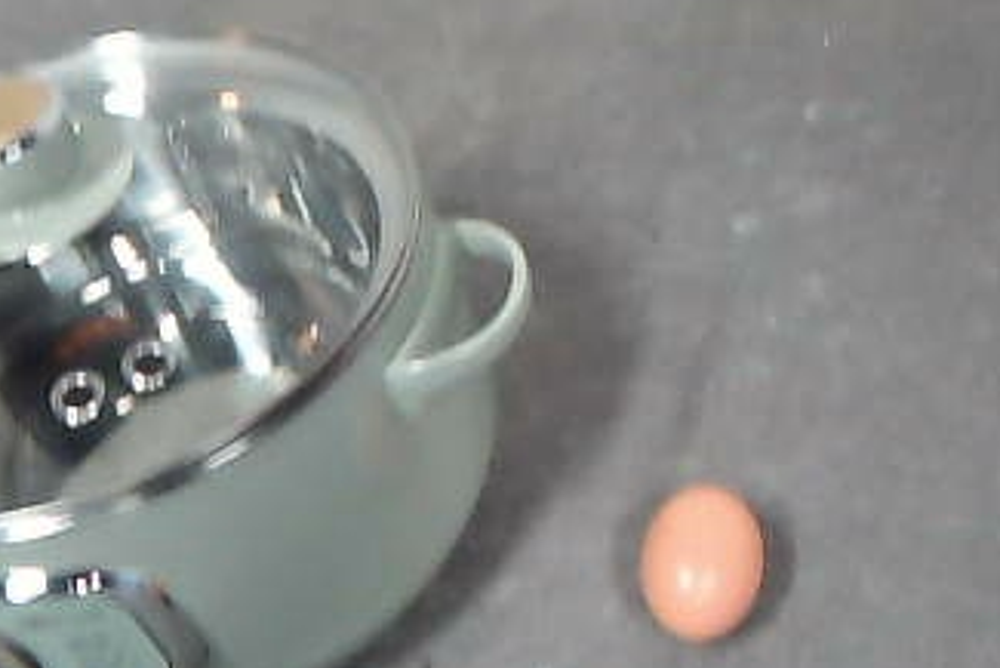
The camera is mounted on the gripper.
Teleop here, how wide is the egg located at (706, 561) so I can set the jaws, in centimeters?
Roughly 4.4 centimeters.

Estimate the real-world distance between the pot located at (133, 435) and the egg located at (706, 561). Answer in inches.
My estimate is 9.4 inches.

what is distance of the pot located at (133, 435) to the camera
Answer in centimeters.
Estimated at 55.4 centimeters.

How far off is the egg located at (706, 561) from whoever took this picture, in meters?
0.466 meters from the camera.

